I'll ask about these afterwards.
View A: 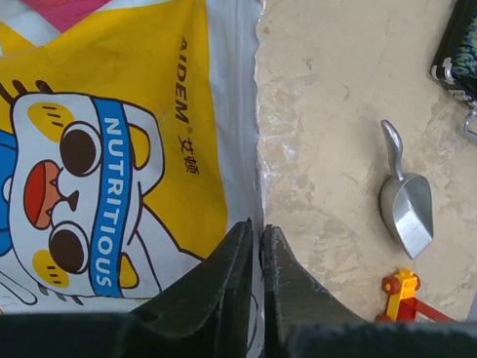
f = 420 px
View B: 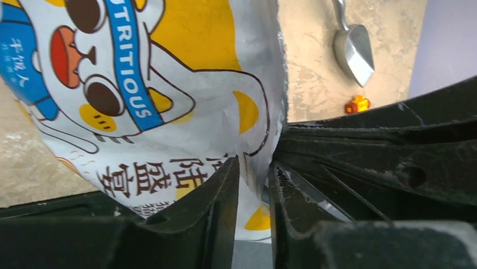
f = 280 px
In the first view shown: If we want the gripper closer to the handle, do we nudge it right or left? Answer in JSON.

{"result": "right"}

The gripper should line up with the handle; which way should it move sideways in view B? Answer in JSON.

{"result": "right"}

